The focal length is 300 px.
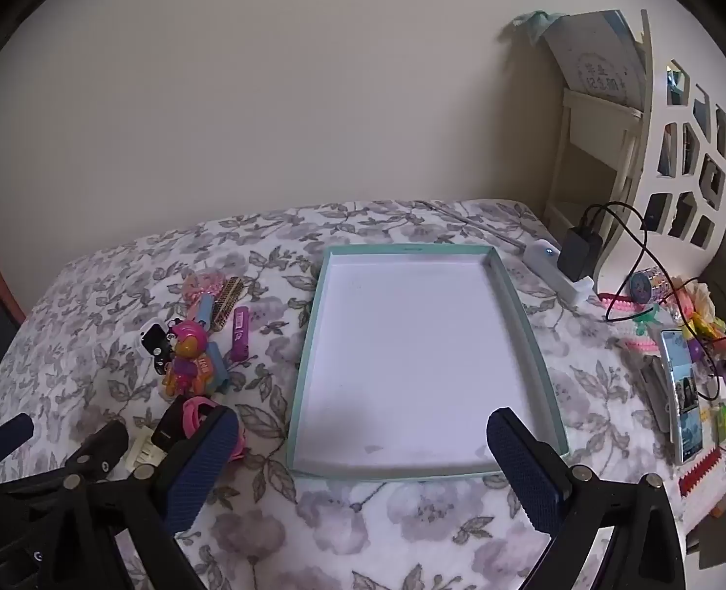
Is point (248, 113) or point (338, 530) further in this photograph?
point (248, 113)

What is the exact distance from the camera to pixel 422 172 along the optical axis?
562 millimetres

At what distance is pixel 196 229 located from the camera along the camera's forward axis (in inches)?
22.33

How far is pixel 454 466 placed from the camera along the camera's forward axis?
21.2 centimetres

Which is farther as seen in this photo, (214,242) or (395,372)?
(214,242)

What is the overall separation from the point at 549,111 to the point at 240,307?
2.261 ft

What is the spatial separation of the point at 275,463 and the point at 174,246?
50.1cm

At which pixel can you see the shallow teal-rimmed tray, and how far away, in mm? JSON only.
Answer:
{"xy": [420, 350], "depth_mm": 303}

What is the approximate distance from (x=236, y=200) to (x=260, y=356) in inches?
16.27

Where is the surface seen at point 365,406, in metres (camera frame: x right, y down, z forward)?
(0.003, 0.101, 0.261)

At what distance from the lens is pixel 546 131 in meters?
0.485

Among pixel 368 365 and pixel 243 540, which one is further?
pixel 368 365

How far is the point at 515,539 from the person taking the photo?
0.508 ft

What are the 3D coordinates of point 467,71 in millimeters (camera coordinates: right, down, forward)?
(194, -426, 426)

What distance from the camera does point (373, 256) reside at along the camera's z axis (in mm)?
412

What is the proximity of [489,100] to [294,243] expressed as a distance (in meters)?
0.464

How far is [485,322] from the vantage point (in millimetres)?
327

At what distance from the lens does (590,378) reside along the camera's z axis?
256 millimetres
